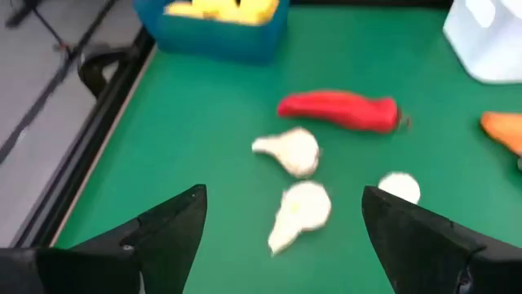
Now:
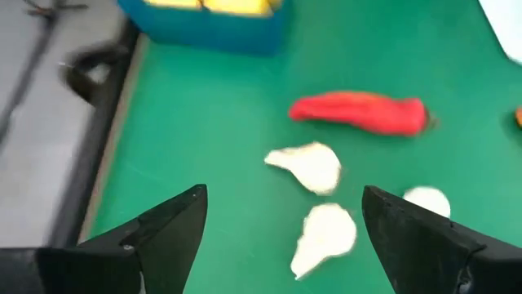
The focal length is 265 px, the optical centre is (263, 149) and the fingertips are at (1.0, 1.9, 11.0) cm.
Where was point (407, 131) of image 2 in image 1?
[382, 126]
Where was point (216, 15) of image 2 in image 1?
[219, 25]
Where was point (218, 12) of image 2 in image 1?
[221, 22]
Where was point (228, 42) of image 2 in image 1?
[228, 51]
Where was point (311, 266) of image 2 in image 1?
[287, 240]
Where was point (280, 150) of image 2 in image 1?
[266, 136]
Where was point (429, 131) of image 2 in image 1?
[403, 129]
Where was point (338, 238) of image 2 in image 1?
[313, 211]
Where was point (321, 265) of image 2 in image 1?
[296, 238]
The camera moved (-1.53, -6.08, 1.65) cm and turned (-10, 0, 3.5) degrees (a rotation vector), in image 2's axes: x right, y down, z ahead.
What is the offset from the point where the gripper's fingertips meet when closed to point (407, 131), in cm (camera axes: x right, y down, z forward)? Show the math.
In image 1: (382, 126)
Lens distortion: small
With the camera's turn undone = (382, 126) rotated by (10, 0, -3.5) degrees = (383, 71)
Parallax in y = 71 - 131 = -60 px
Pixels from centre = 71 - 149 = -78 px
Depth = (focal length * move down - pixels from centre * move ahead) / parallax = (265 * (-6.08) - (-78) * 1.65) / (-60) = (-1611.2 - (-128.7)) / (-60) = -1482.5 / (-60) = 24.7 cm
Right of the camera: about 13.6 cm
Down from the camera: about -1.7 cm
Offset = (right, down, depth) - fingertips = (13.6, -1.7, 24.7) - (1.0, 1.9, 11.0) = (12.6, -3.6, 13.7) cm
Between the fingers? no
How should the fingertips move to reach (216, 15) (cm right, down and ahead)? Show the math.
In image 1: (219, 25)
Lens distortion: small
With the camera's turn undone = (219, 25) rotated by (10, 0, -3.5) degrees = (205, -34)
Parallax in y = -34 - 15 = -49 px
Pixels from centre = -34 - 149 = -183 px
Depth = (focal length * move down - pixels from centre * move ahead) / parallax = (265 * (-6.08) - (-183) * 1.65) / (-49) = (-1611.2 - (-301.95)) / (-49) = -1309.25 / (-49) = 26.7 cm
Right of the camera = (x - centre x) * depth / focal length = (216 - 263) * 26.7 / 265 = -4.7 cm
Down from the camera = (y - centre y) * depth / focal length = (15 - 149) * 26.7 / 265 = -13.5 cm
Offset = (right, down, depth) - fingertips = (-4.7, -13.5, 26.7) - (1.0, 1.9, 11.0) = (-5.7, -15.4, 15.7) cm
Between the fingers? no
